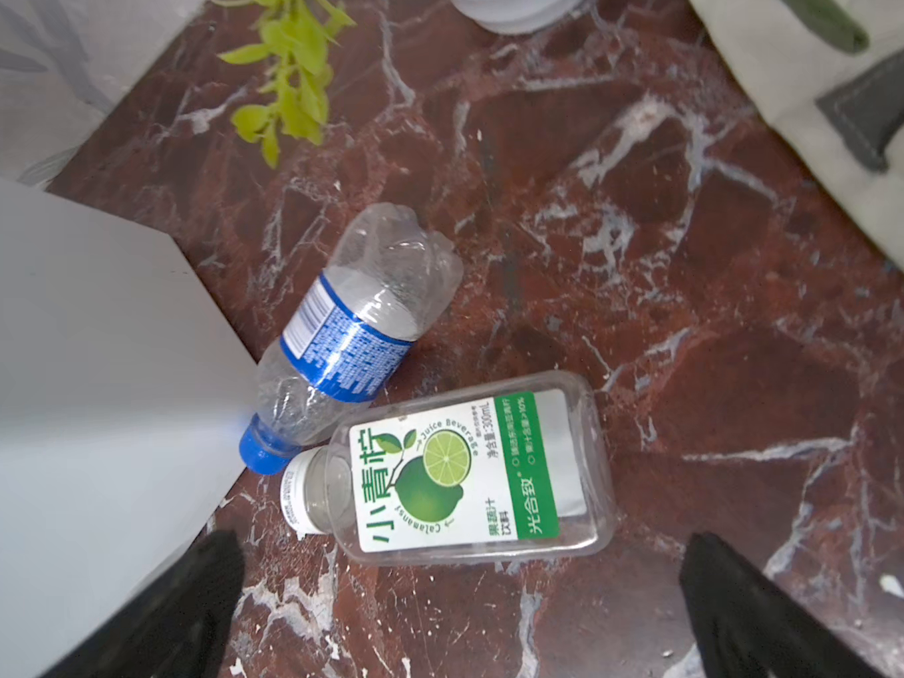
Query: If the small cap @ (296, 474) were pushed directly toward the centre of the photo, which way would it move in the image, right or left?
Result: right
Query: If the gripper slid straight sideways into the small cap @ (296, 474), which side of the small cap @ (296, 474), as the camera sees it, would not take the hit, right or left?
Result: left
